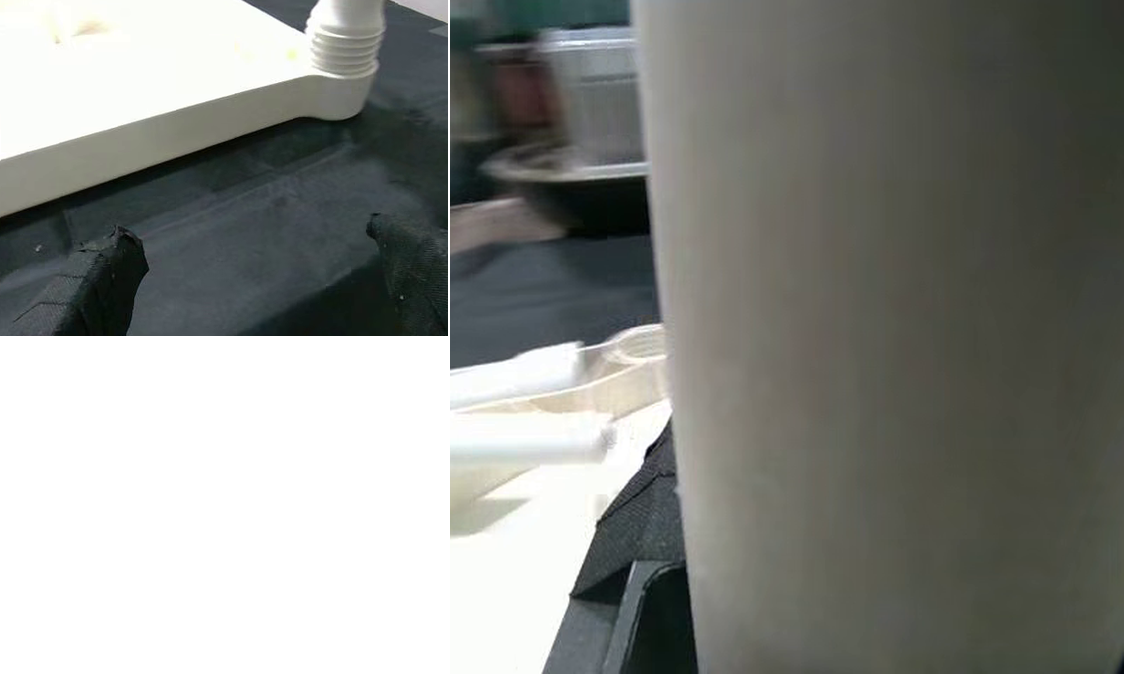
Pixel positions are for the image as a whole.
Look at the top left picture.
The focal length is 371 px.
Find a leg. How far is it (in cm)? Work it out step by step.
Pixel: (344, 42)
Opposite edges: (306, 23), (384, 28)
Size in the image = √((384 - 306)² + (28 - 23)²) = 78 px
Physical size ≈ 5.1 cm
Distance = focal length · physical size / size in the image = 371 · 5.1 / 78 = 24.3 cm
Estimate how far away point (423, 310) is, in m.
0.08
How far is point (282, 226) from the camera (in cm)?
20.5
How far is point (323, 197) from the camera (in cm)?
22.1
